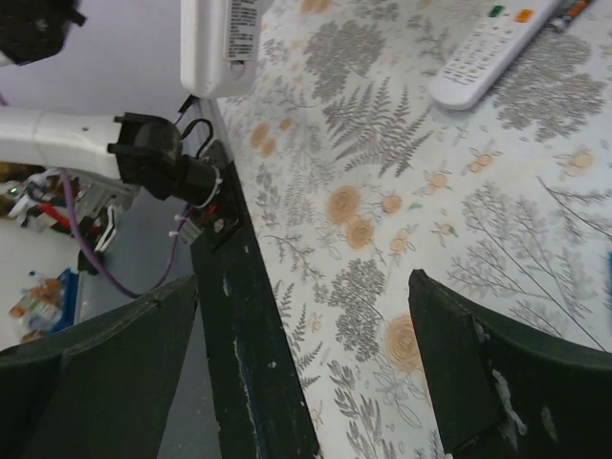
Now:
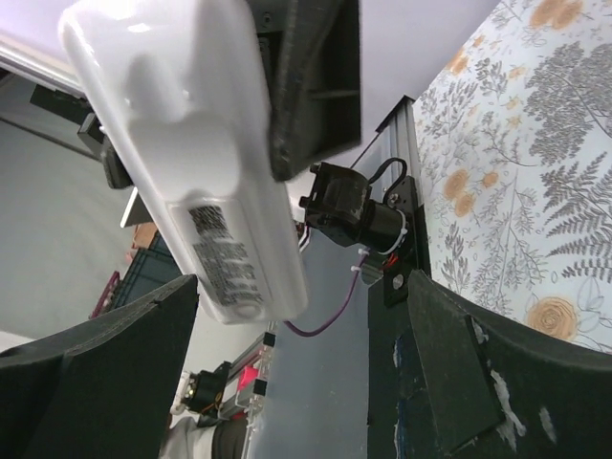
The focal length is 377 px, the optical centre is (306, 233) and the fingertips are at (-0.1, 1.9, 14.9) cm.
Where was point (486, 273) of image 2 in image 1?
[292, 190]
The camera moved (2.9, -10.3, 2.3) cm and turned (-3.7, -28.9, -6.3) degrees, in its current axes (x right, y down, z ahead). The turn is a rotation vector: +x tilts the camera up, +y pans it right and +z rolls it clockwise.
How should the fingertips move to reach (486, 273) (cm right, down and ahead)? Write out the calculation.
In image 1: (292, 190)
Lens distortion: small
Corrected for the turn = (292, 190) rotated by (3.7, 28.9, 6.3) degrees = (504, 168)
Parallax in y = 168 − 273 = -105 px
Pixels from centre = 168 − 233 = -65 px
Depth = (focal length × move down − pixels from centre × move ahead) ÷ parallax = (377 × (-10.3) − (-65) × 2.3) ÷ (-105) = (-3883.1 − (-149.5)) ÷ (-105) = -3733.6 ÷ (-105) = 35.6 cm
Right of the camera ≈ 17.1 cm
Down from the camera ≈ 3.7 cm
From the fingertips = (right, down, depth) − fingertips = (17.1, 3.7, 35.6) − (-0.1, 1.9, 14.9) = (17.2, 1.8, 20.7) cm
Between the fingers? no
